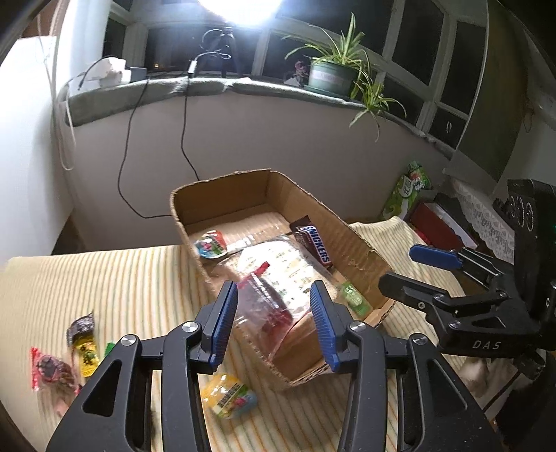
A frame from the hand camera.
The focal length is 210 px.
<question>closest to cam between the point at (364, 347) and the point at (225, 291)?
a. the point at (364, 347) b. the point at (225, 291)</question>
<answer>a.</answer>
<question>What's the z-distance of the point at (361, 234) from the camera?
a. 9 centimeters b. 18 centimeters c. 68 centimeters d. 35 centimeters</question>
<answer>d.</answer>
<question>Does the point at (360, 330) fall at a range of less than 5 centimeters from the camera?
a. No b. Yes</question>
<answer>a.</answer>
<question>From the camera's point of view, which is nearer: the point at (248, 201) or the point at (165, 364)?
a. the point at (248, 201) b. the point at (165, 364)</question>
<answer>b.</answer>
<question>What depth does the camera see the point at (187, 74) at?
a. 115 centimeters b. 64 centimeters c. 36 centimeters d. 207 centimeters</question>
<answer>c.</answer>
